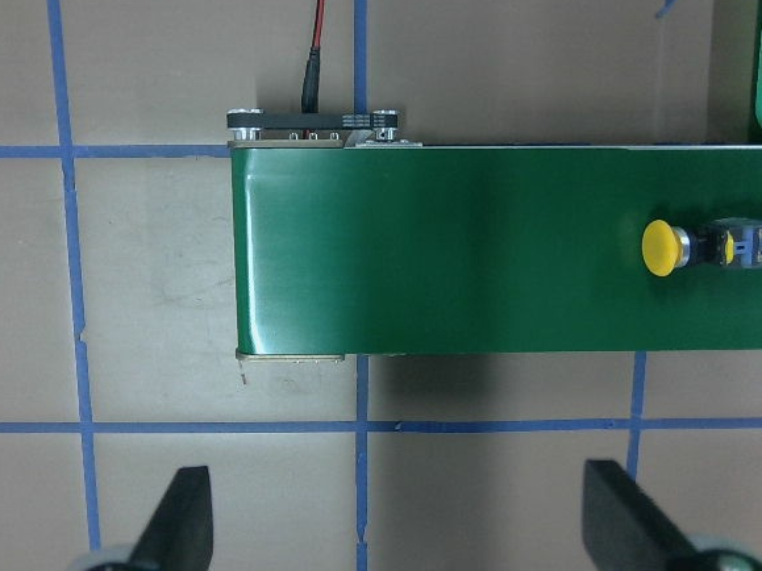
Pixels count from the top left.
Say the depth of the yellow button at column 661, row 242. Roughly is fine.
About 421 millimeters.
Is the yellow button at column 661, row 242 sitting left or right of the fingertips?
Right, I think.
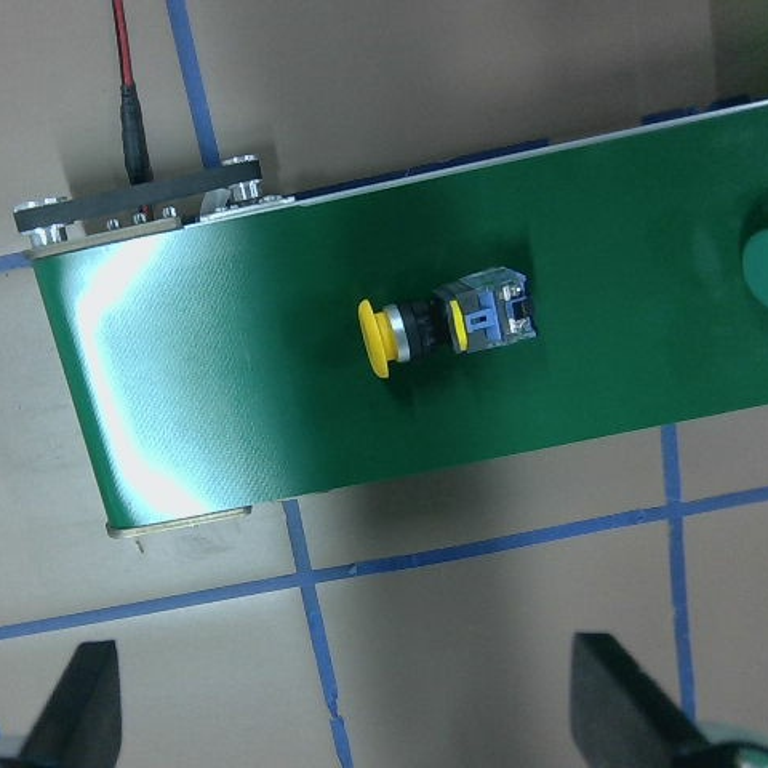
Say the depth of the green button at column 762, row 255. Roughly is fine.
About 355 millimeters.
Is the green button at column 762, row 255 sitting left or right of the fingertips?
Right, I think.
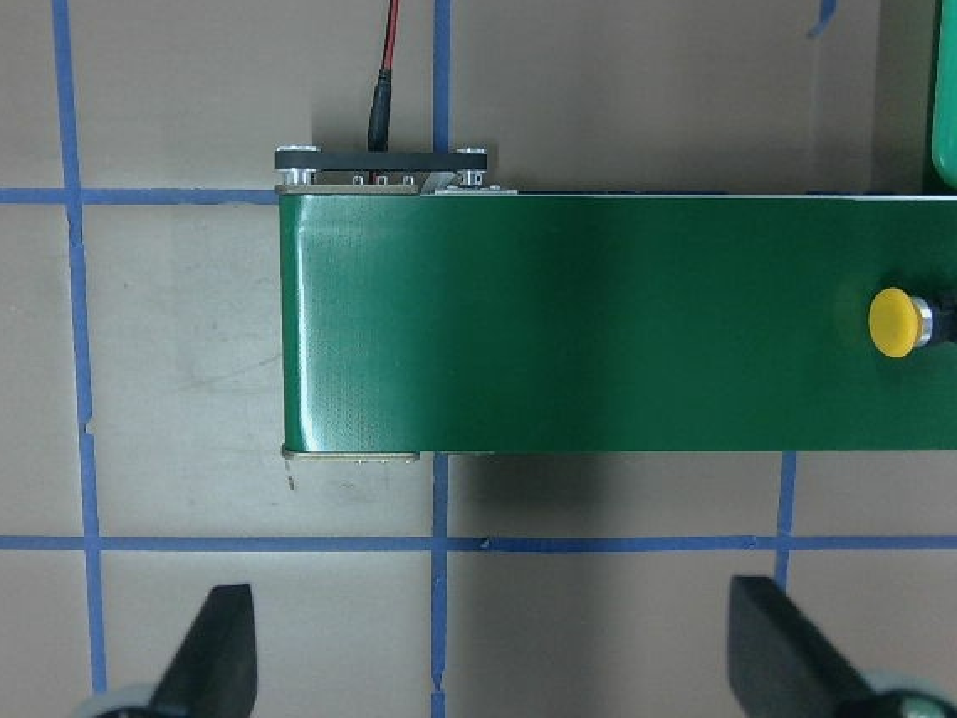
Say the depth of the yellow button. Roughly is fine.
About 435 millimeters.
Is the yellow button sitting left or right of the fingertips?
Right, I think.
